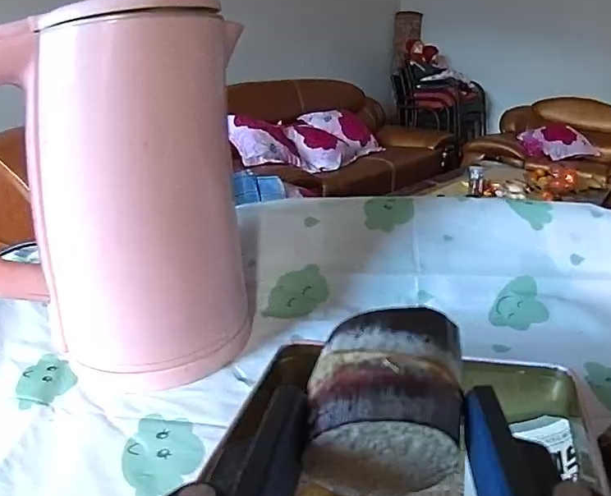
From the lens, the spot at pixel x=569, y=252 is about 0.402 m away.
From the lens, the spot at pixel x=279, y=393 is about 0.112 m away.
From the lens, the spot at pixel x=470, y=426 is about 0.103 m away.
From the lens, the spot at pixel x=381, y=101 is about 4.429 m away.
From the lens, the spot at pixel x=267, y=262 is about 0.417 m away.
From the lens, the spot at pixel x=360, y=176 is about 2.651 m away.
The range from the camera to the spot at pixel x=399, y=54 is 4.404 m.
